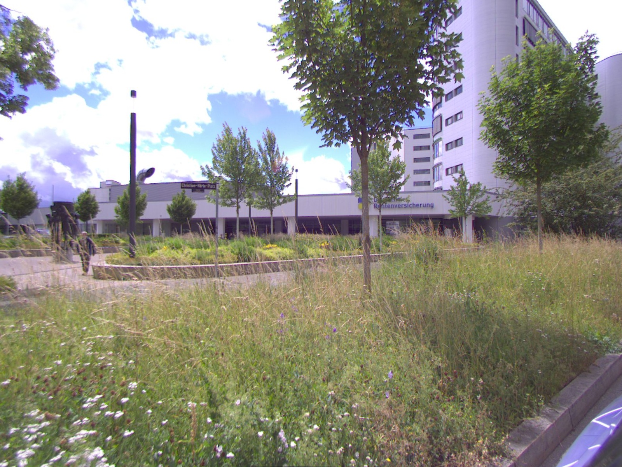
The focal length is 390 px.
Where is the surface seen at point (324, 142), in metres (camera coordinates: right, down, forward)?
(0.21, -1.38, 6.11)

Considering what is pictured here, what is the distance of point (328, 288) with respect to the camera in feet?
22.8

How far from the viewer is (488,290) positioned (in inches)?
275

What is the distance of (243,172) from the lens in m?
19.2

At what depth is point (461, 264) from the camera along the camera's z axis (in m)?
7.79

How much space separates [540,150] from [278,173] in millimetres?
14637

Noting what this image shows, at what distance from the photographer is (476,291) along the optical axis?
21.9 ft

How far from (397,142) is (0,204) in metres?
34.9

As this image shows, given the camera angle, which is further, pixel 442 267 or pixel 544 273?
pixel 442 267

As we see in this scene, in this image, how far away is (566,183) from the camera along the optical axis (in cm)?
1883

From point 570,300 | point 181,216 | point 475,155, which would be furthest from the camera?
point 475,155

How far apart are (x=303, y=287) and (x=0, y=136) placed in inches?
430

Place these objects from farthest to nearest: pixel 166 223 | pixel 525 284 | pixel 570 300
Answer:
pixel 166 223 > pixel 525 284 > pixel 570 300

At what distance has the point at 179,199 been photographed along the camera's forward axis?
41.1 meters

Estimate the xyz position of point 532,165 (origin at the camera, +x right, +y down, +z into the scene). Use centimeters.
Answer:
(663, -196, 1186)

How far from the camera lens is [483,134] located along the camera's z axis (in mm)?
12674

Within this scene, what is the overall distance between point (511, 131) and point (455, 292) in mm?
7258

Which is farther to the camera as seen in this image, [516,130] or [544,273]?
[516,130]

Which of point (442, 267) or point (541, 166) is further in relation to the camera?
point (541, 166)

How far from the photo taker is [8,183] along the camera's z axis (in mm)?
29721

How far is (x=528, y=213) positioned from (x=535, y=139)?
849 cm

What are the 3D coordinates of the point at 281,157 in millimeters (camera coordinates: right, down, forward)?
(-1789, -4332, 22836)

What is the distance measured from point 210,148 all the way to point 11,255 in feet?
50.2
